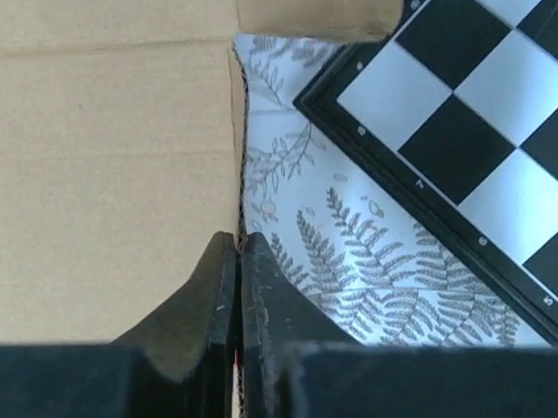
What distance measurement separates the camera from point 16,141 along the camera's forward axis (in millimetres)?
195

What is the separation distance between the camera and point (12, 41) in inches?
7.24

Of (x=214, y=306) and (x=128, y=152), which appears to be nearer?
(x=214, y=306)

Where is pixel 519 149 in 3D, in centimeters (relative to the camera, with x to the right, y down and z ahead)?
(10.0, -2.5, 24.5)

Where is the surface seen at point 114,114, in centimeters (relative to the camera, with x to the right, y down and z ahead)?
(-5.6, -3.2, 18.9)

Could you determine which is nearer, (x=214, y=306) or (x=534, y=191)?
(x=214, y=306)

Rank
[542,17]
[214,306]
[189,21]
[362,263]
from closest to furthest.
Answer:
1. [214,306]
2. [189,21]
3. [542,17]
4. [362,263]

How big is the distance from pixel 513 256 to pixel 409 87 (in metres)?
0.085

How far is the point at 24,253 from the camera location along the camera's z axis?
0.208 m

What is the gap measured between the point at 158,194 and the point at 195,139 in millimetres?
24

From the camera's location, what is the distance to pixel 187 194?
19.6 cm

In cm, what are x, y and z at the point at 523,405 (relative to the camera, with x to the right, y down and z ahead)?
(1.3, 1.1, 3.3)

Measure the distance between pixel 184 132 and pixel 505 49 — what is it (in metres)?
0.145

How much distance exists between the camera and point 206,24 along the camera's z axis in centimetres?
17.7

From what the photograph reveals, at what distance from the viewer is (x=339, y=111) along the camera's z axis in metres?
0.263

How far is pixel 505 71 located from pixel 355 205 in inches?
3.56

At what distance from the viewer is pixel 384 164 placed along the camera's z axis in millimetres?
260

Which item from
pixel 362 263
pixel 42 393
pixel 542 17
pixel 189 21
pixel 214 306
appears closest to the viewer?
pixel 42 393

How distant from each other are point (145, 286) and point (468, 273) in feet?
0.498

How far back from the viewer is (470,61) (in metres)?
0.247

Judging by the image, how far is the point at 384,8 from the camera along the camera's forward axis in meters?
0.181

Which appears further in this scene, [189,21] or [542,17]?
[542,17]

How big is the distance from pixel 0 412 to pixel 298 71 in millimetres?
268
